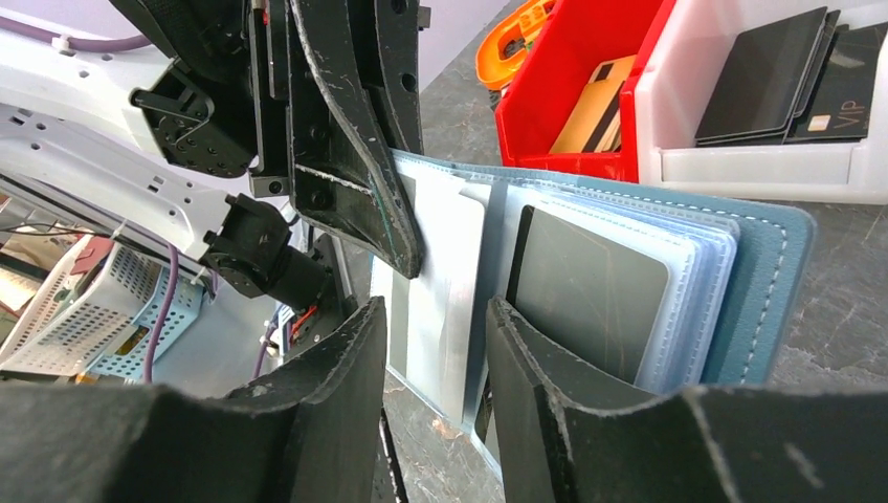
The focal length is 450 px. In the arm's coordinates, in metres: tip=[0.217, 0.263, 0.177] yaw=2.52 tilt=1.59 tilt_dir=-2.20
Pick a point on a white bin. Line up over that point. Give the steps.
White bin: pixel (815, 172)
Going straight down, the gripper lands at: (445, 310)
Offset right in the picture ≈ 0.137 m
Offset up in the picture ≈ 0.093 m
Picture right, in the arm's axes = (cos(yaw), sin(yaw)) = (cos(2.52), sin(2.52)) = (-0.813, 0.582)
Picture up, in the arm's axes = (-sin(yaw), cos(yaw)) = (-0.582, -0.813)
Move = offset right × picture right + offset up × picture up = 0.137 × (-0.813, 0.582) + 0.093 × (-0.582, -0.813) = (-0.166, 0.004) m
New position = tip + move = (0.217, 0.263) + (-0.166, 0.004) = (0.051, 0.267) m
Distance to move = √((-0.166)² + 0.004²) = 0.166 m
Lined up already (within 0.02 m)? 0.166 ≥ 0.02, so no
